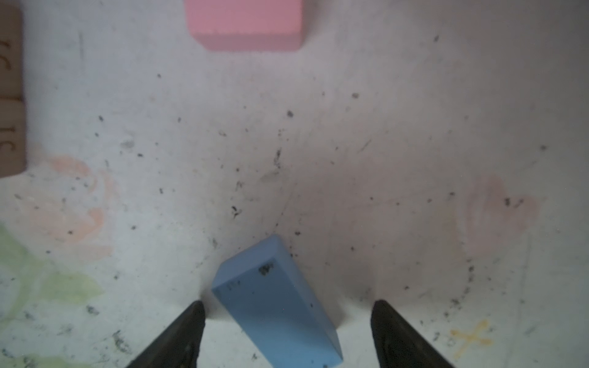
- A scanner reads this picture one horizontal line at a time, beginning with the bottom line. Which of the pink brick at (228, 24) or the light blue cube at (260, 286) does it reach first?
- the light blue cube
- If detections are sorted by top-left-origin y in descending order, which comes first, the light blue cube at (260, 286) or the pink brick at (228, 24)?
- the light blue cube
